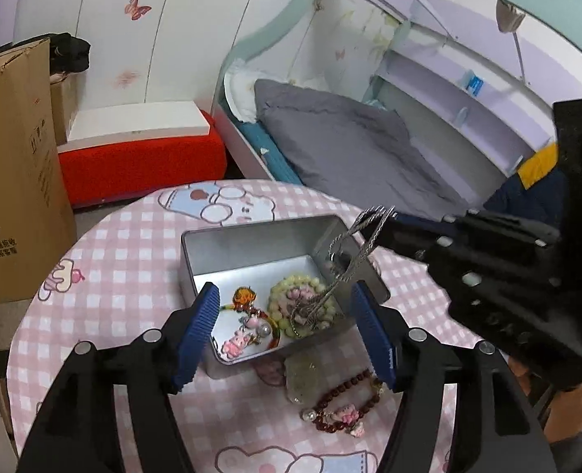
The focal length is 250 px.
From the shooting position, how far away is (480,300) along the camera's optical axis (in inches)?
2.72

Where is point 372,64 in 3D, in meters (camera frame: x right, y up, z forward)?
(0.598, 1.221, 1.464)

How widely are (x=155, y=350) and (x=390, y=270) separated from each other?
30.3cm

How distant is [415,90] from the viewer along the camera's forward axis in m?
1.383

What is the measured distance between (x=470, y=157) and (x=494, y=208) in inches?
16.88

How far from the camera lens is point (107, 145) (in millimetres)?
762

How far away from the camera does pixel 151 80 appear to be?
3.001ft

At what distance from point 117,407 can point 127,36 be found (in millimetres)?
1263

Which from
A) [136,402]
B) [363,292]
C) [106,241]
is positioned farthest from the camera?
[106,241]

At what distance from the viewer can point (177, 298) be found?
19.7 centimetres

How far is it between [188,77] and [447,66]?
156.5 cm

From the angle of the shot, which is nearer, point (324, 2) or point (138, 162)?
point (138, 162)

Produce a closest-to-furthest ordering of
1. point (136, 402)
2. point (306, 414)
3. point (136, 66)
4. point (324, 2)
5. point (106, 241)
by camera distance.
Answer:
point (136, 402) → point (306, 414) → point (106, 241) → point (136, 66) → point (324, 2)

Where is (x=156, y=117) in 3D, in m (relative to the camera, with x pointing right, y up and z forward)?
(-0.588, 0.510, 0.918)

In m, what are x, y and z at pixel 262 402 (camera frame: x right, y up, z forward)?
(-0.021, -0.128, 0.166)

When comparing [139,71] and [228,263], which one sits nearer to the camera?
[228,263]

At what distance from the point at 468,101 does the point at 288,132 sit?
1.176 metres

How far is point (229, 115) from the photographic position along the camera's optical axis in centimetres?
108.4

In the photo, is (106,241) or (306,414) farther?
(106,241)

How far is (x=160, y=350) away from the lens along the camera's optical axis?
0.070 m

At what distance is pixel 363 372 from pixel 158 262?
0.698 feet

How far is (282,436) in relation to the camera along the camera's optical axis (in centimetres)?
15.1

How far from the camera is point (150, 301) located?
18.4cm
